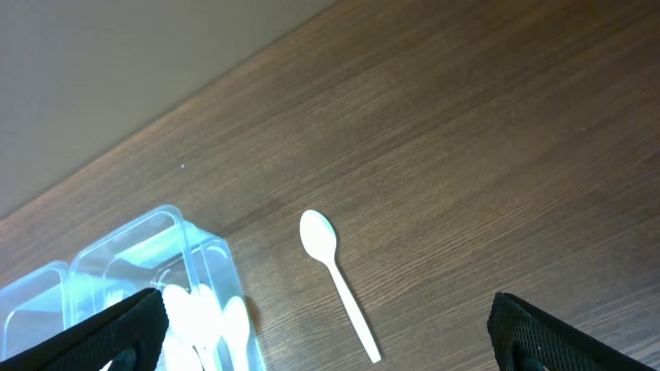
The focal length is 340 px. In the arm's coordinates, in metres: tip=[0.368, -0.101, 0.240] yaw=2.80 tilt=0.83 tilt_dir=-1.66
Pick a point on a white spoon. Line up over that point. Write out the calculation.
White spoon: at (317, 232)
Where the gripper would land: (394, 312)
Gap right in the image ~ -0.080 m
Gap up in the image ~ 0.083 m
Image right, in the arm's axes = (cos(yaw), sin(yaw)) = (cos(2.80), sin(2.80)) = (-0.942, 0.335)
Image up, in the arm's axes = (-sin(yaw), cos(yaw)) = (-0.335, -0.942)
Move = gap right * image right + gap up * image up = -0.080 * (-0.942, 0.335) + 0.083 * (-0.335, -0.942) = (0.048, -0.105) m
Goal = tip + move = (0.368, -0.101) + (0.048, -0.105) = (0.416, -0.206) m
Length of the move = sqrt(0.048**2 + (-0.105)**2) = 0.115 m
Lined up already (within 0.02 m)? 0.115 >= 0.02, so no
